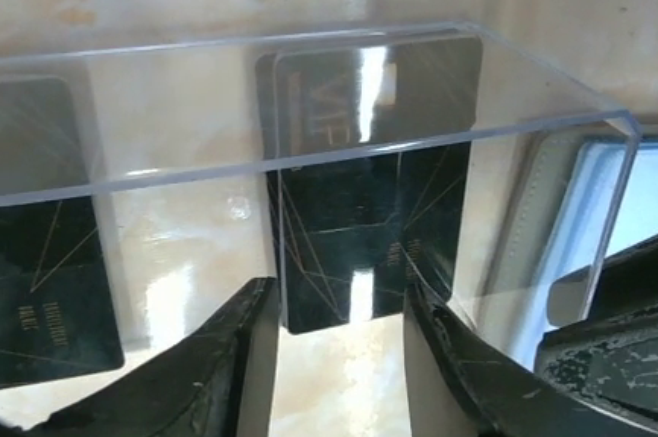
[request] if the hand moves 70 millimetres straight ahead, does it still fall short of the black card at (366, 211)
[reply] no
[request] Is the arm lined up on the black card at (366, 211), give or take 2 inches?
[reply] yes
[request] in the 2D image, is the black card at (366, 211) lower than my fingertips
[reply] no
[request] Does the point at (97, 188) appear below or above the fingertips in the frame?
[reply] above
